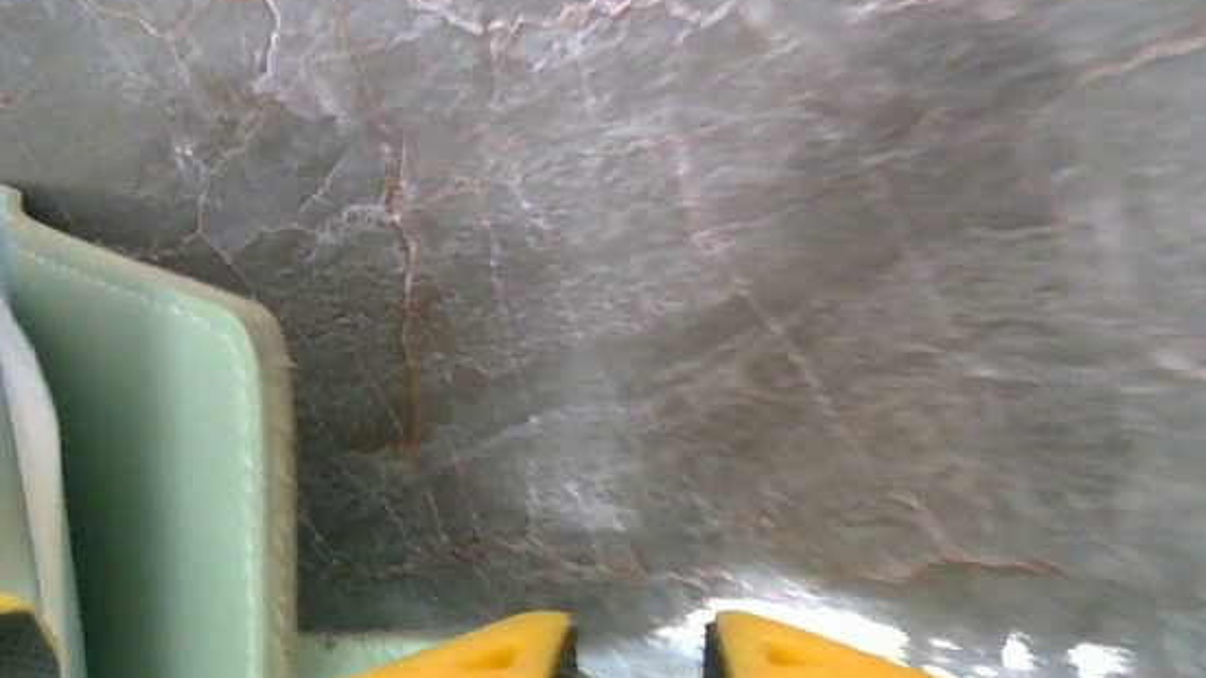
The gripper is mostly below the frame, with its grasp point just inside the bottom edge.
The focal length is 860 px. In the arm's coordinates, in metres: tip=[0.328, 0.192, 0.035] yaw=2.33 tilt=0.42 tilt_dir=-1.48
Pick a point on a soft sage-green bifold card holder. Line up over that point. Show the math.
Soft sage-green bifold card holder: pixel (165, 368)
Going straight down, the gripper lands at: (686, 576)
Error right in the picture: about -0.063 m
Error up in the picture: about 0.027 m
Picture right, in the arm's axes = (cos(yaw), sin(yaw)) = (cos(2.33), sin(2.33)) = (-0.688, 0.725)
Picture up, in the arm's axes = (-sin(yaw), cos(yaw)) = (-0.725, -0.688)
Move = error right * picture right + error up * picture up = -0.063 * (-0.688, 0.725) + 0.027 * (-0.725, -0.688) = (0.024, -0.064) m
Target = tip + move = (0.328, 0.192) + (0.024, -0.064) = (0.352, 0.128) m
Length of the move = sqrt(0.024^2 + (-0.064)^2) = 0.068 m
Already lined up (within 0.02 m)? 0.068 >= 0.02, so no
